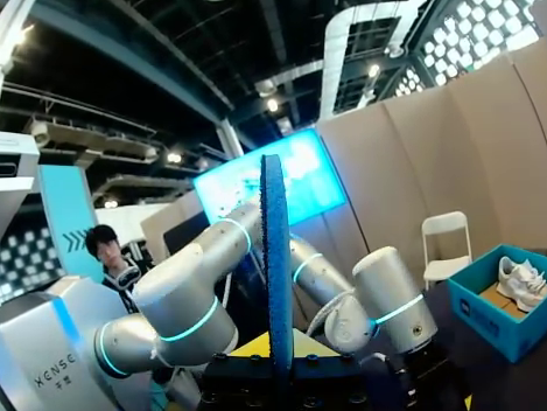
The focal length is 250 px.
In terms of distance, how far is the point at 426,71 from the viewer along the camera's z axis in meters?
4.23

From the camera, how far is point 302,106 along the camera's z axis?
21.389 ft

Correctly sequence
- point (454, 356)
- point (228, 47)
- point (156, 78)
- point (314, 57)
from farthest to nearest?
point (314, 57), point (228, 47), point (156, 78), point (454, 356)

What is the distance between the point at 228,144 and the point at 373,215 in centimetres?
417.4

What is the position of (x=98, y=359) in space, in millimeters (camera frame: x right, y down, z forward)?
(-362, 288, 327)

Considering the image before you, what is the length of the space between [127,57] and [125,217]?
8.369ft

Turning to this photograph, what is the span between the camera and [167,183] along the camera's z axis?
20.010 ft

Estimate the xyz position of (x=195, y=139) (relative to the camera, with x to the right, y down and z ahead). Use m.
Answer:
(-1.813, -1.572, 5.409)

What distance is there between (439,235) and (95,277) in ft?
10.75

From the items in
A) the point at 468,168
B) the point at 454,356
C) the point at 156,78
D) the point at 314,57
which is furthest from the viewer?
the point at 314,57

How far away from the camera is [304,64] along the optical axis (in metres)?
4.59

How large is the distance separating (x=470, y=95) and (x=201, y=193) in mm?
2584

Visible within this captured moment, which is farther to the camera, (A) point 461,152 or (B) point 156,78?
(B) point 156,78

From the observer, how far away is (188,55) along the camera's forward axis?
3747 millimetres

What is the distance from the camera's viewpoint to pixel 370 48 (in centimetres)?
468.0

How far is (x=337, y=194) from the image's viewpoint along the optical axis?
185.8cm

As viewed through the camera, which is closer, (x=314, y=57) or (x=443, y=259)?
(x=443, y=259)

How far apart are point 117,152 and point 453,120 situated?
5.87m

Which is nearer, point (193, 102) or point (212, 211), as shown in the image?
point (212, 211)

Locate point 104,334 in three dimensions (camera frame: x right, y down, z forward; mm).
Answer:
(-346, 240, 355)

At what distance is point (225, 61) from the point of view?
430.6 centimetres

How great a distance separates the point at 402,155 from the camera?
1903mm

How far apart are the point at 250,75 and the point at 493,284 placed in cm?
544.0
